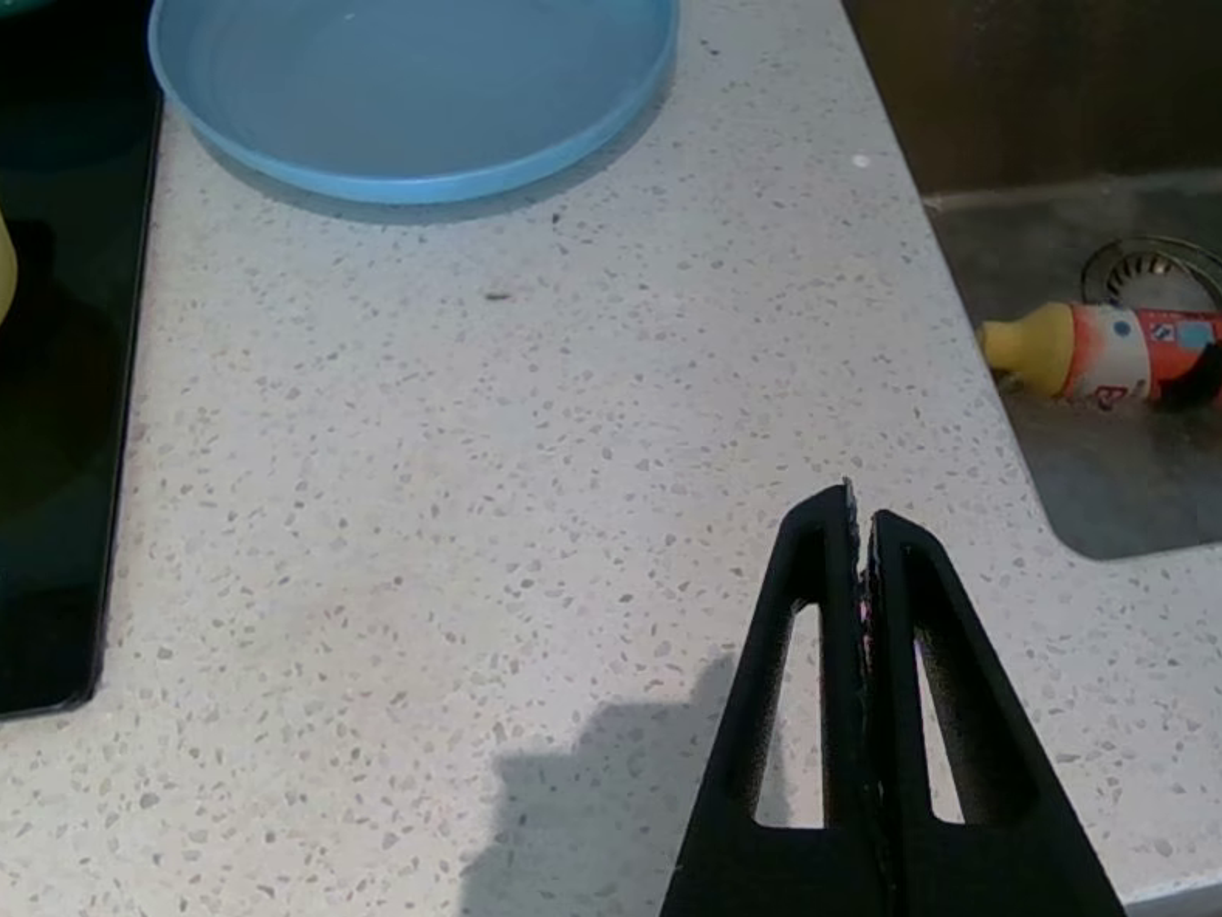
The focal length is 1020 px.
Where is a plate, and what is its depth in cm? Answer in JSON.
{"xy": [397, 103], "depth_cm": 38.3}
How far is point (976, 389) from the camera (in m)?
0.342
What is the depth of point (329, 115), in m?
0.374
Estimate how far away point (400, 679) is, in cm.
27.3
